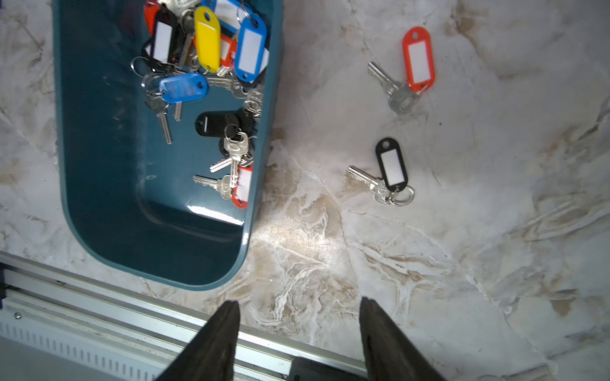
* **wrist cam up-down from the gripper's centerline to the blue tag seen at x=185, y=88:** Up: 8 centimetres
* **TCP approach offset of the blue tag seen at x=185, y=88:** 16 centimetres
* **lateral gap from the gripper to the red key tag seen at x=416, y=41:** Right: 10 centimetres
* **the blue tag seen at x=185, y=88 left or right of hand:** Left
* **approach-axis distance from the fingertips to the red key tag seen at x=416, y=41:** 15 centimetres
